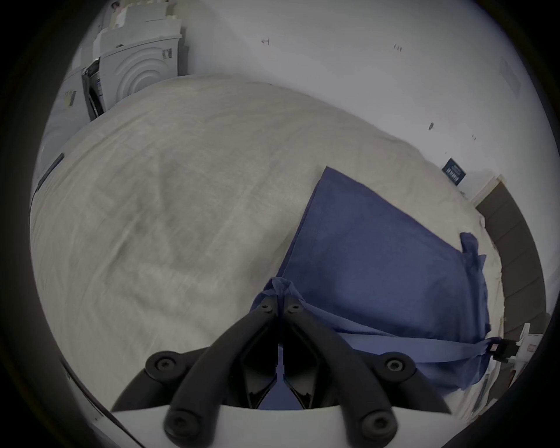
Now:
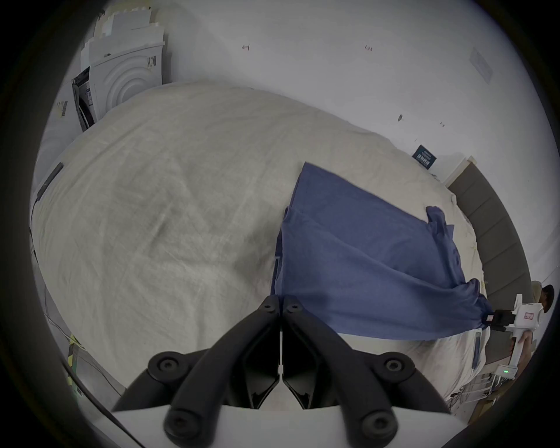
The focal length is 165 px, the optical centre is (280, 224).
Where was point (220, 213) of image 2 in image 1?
[193, 236]
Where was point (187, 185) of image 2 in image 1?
[162, 192]
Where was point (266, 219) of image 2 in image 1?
[256, 251]
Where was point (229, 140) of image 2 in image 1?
[229, 136]
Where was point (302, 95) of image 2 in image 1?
[325, 94]
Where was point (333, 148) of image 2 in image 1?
[360, 153]
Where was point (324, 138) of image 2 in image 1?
[349, 140]
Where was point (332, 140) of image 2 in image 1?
[358, 144]
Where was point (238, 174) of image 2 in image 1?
[228, 180]
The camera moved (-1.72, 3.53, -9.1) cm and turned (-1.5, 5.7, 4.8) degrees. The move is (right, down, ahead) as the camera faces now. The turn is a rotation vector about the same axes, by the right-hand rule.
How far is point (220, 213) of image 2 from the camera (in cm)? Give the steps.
In image 1: (193, 236)
Lens distortion: too large to triangulate
Depth ≈ 24.6 cm
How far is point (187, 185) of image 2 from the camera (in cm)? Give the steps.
In image 1: (162, 192)
Lens distortion: too large to triangulate
Depth ≈ 25.8 cm
